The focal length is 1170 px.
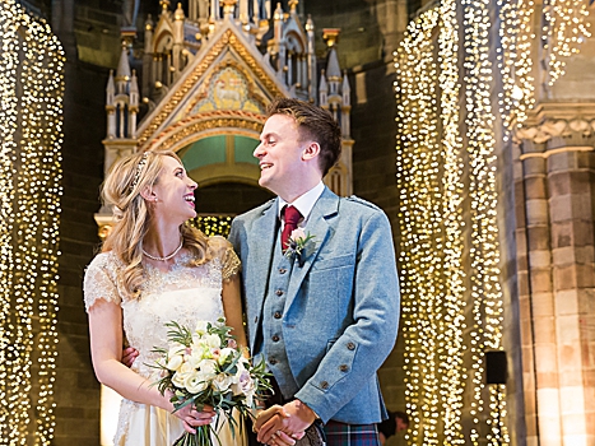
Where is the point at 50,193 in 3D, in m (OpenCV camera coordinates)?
(-3.55, -0.43, 16.69)

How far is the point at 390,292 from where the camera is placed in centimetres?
306

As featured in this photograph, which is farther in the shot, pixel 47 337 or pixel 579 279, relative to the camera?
pixel 47 337

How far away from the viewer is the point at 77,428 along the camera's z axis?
16.9m

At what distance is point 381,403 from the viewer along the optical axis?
3217mm

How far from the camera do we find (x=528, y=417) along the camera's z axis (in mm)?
12343

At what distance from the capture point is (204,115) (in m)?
15.0

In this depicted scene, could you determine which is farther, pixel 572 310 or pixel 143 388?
pixel 572 310

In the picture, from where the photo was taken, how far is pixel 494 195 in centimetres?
1372

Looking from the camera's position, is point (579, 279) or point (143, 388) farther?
point (579, 279)

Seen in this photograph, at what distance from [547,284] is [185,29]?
6.15 metres

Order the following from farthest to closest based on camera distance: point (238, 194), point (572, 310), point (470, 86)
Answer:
point (238, 194) → point (470, 86) → point (572, 310)

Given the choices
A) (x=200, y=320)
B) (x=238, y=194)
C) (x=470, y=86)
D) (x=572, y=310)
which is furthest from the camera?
(x=238, y=194)

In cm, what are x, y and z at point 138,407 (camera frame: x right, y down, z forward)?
(-45, 52, 330)

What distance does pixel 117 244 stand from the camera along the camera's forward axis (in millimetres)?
3350

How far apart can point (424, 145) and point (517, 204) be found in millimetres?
3735

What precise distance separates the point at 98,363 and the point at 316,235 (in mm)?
719

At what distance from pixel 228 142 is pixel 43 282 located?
3348 millimetres

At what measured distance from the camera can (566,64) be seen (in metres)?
12.1

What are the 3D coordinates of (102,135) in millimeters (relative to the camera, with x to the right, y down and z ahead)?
(-3036, -1358, 18119)

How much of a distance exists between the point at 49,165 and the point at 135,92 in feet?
7.81

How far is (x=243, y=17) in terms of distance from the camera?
15593mm

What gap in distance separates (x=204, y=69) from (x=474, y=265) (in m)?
4.27
